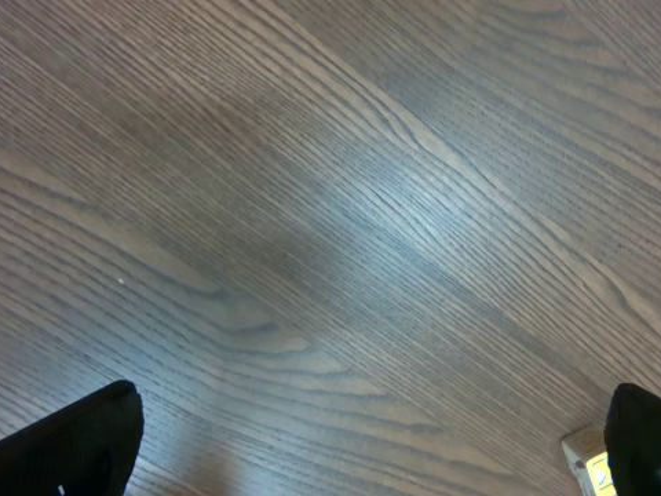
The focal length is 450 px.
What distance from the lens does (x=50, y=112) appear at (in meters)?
0.27

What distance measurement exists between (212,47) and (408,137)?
13.1 cm

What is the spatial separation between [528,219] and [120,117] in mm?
270

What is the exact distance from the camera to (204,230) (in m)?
0.29

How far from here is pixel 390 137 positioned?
28.9cm

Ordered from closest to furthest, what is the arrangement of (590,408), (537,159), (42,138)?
(42,138) < (537,159) < (590,408)

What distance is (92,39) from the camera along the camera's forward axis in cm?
27.0

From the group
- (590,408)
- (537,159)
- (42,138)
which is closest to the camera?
(42,138)

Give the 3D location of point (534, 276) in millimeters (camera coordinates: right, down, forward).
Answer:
(146, 20, 307)

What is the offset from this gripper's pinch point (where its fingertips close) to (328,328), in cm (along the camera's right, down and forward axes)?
(-0.8, 1.9, 20.4)

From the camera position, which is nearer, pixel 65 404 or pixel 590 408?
pixel 65 404

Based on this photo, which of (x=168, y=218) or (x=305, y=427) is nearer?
(x=168, y=218)

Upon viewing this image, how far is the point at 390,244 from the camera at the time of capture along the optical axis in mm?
296

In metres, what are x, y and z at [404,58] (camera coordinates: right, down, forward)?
(0.048, -0.122, 0.284)

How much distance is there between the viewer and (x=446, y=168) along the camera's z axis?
0.29 metres

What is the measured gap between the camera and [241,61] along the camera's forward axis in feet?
0.91

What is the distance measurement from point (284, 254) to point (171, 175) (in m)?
0.08

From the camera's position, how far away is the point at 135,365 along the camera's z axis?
0.957 ft

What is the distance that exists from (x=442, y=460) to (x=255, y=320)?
169 millimetres

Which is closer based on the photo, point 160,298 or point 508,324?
point 160,298

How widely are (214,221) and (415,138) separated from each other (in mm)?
139

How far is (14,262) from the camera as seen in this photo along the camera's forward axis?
0.918 feet

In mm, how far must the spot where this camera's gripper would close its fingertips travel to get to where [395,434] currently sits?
240

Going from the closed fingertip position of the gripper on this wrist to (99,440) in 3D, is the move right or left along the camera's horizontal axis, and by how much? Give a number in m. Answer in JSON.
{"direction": "left", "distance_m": 0.046}

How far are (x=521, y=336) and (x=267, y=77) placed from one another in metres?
0.24

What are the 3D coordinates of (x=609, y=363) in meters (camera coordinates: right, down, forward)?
(0.210, 0.087, 0.319)

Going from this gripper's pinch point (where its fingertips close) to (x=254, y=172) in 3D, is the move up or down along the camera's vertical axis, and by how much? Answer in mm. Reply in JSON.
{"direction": "up", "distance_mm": 81}
